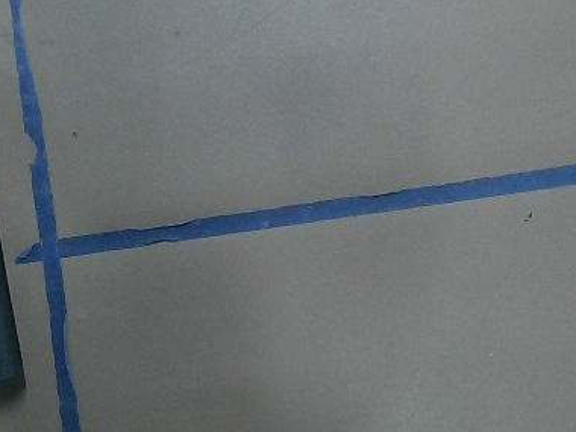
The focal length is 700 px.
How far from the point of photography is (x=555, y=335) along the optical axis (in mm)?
356

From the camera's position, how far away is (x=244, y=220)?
36.0 centimetres

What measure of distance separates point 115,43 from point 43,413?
0.196 meters

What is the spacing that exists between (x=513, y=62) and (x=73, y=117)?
8.91 inches

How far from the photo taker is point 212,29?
364 millimetres

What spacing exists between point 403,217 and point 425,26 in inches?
3.84

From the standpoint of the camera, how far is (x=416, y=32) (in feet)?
1.192

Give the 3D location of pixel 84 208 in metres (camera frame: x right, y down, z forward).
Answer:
(-0.106, -0.004, 0.360)

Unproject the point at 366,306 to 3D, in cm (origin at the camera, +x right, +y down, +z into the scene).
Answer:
(4.0, 4.6, 35.8)

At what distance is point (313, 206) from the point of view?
360 mm

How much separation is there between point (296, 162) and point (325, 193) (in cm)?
2.1

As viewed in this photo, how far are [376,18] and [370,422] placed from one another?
20.5 centimetres

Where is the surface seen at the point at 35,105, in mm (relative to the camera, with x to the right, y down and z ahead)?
(-132, -58, 363)

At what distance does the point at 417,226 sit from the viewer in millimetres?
359

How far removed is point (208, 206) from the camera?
36.0 centimetres

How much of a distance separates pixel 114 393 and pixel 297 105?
0.176 meters

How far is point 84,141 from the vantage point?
36.2 centimetres

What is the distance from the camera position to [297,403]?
0.356 m
